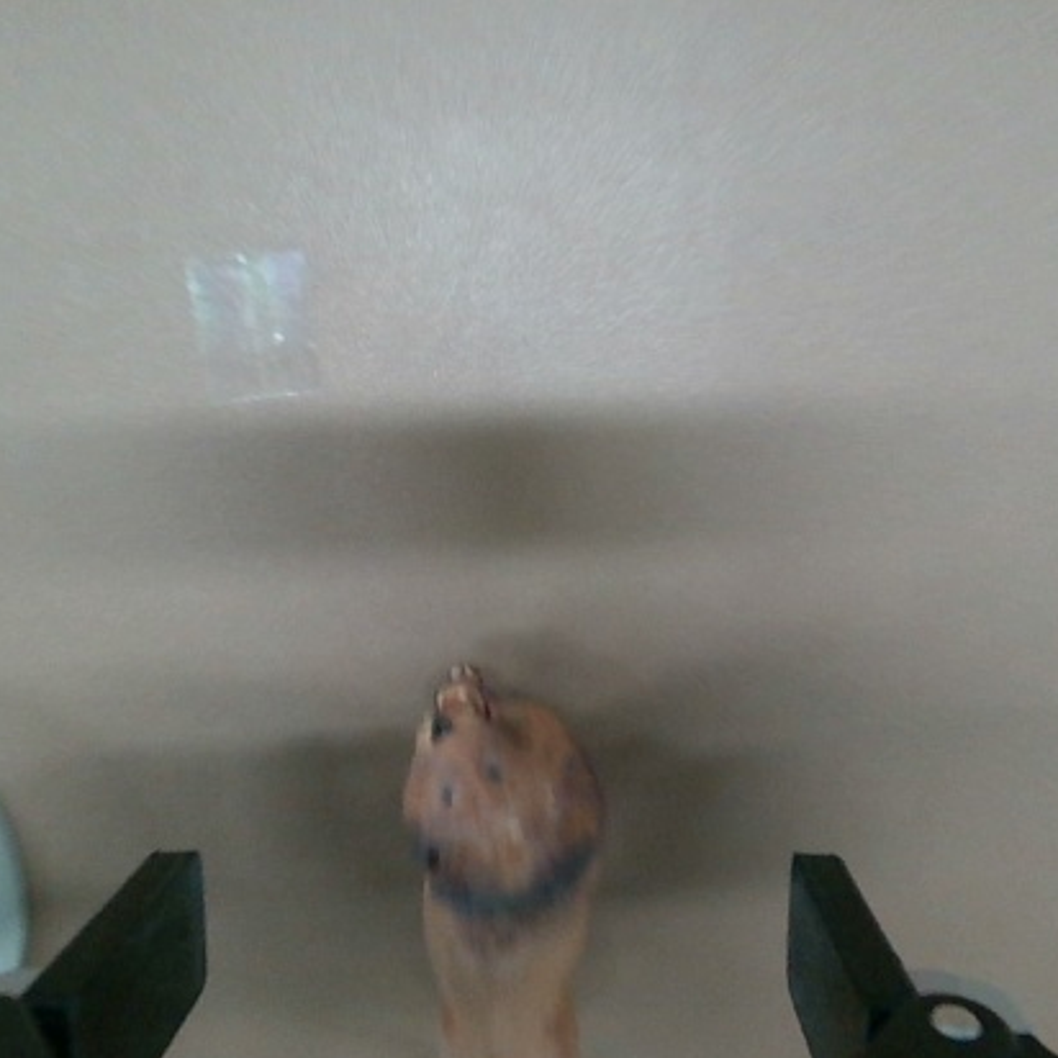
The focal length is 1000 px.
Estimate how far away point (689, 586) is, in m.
0.22
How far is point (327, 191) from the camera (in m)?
0.20
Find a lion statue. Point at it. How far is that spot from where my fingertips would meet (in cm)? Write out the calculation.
Where the fingertips would meet: at (500, 877), depth ≈ 16.4 cm
Lion statue: at (499, 889), depth ≈ 15.0 cm
Forward = object depth − fingertip depth = 15.0 − 16.4 = -1.4 cm
Right of the fingertips ≈ 0.1 cm
Down from the fingertips ≈ -0.4 cm
Distance = √(forward² + right² + down²) = √((-1.4)² + 0.1² + (-0.4)²) = 1.5 cm
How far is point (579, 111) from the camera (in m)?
0.20
